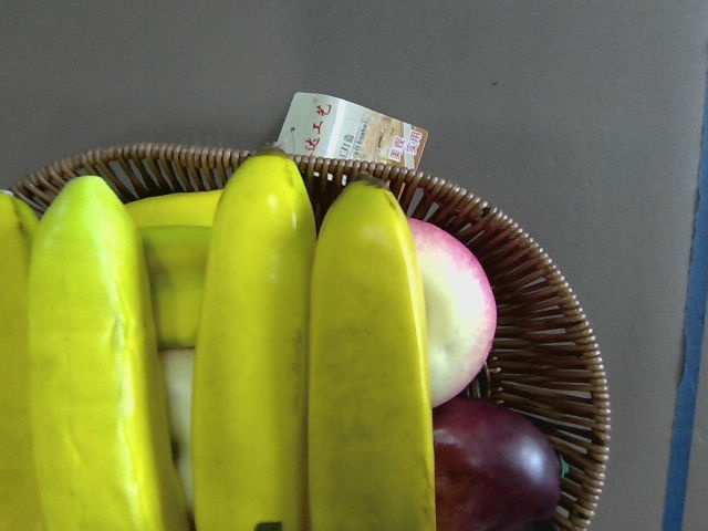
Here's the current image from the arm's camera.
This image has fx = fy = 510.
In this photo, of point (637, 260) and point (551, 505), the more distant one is point (637, 260).
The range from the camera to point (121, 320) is 165 mm.
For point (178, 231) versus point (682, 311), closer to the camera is point (178, 231).
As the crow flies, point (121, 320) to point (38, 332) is 25 mm.
